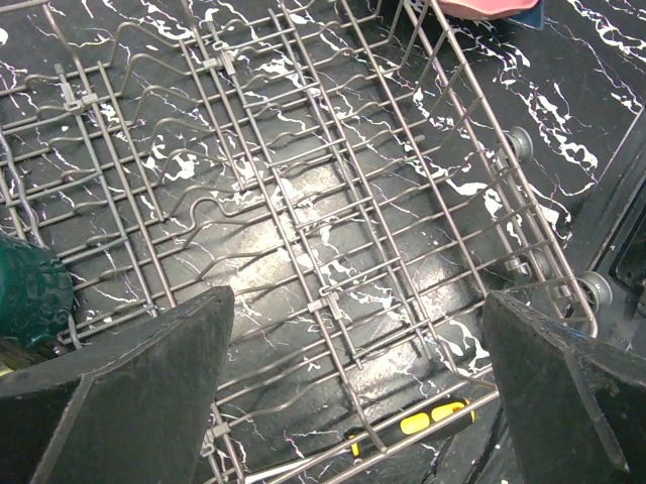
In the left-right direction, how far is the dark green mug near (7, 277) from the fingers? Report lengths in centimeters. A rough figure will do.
left: 20 centimeters

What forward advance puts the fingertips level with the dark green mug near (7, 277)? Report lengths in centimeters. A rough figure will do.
6 centimeters

